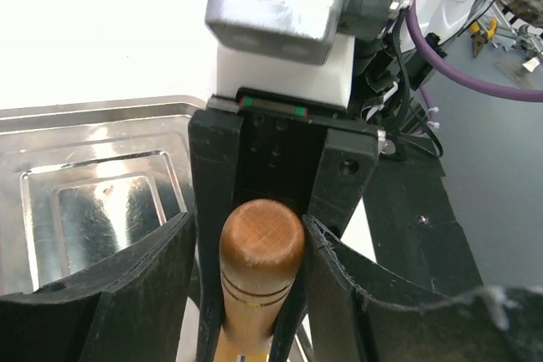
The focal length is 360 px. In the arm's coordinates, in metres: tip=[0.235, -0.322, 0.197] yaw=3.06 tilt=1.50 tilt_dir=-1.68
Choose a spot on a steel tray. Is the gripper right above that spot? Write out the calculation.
Steel tray: at (58, 180)
Going straight down, the gripper lands at: (188, 324)
Offset right in the picture ~ -0.133 m
Offset up in the picture ~ 0.115 m
Picture right, in the arm's axes = (cos(yaw), sin(yaw)) = (cos(3.06), sin(3.06)) = (-0.997, 0.082)
Picture up, in the arm's axes = (-sin(yaw), cos(yaw)) = (-0.082, -0.997)
Move = offset right * picture right + offset up * picture up = -0.133 * (-0.997, 0.082) + 0.115 * (-0.082, -0.997) = (0.123, -0.126) m
New position = tip + move = (0.235, -0.322) + (0.123, -0.126) = (0.358, -0.448) m
Length of the move = sqrt(0.123**2 + (-0.126)**2) = 0.176 m
Lined up (within 0.02 m)? 0.176 >= 0.02, so no
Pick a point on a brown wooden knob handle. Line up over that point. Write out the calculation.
Brown wooden knob handle: at (262, 230)
Going straight down, the gripper lands at: (188, 324)
Offset right in the picture ~ -0.003 m
Offset up in the picture ~ -0.021 m (measured in the arm's xy plane; from this camera angle, the point appears above the landing spot)
Picture right, in the arm's axes = (cos(yaw), sin(yaw)) = (cos(3.06), sin(3.06)) = (-0.997, 0.082)
Picture up, in the arm's axes = (-sin(yaw), cos(yaw)) = (-0.082, -0.997)
Move = offset right * picture right + offset up * picture up = -0.003 * (-0.997, 0.082) + (-0.021) * (-0.082, -0.997) = (0.005, 0.021) m
New position = tip + move = (0.235, -0.322) + (0.005, 0.021) = (0.240, -0.301) m
Length of the move = sqrt(0.005**2 + 0.021**2) = 0.022 m
Already lined up (within 0.02 m)? 0.022 >= 0.02, so no
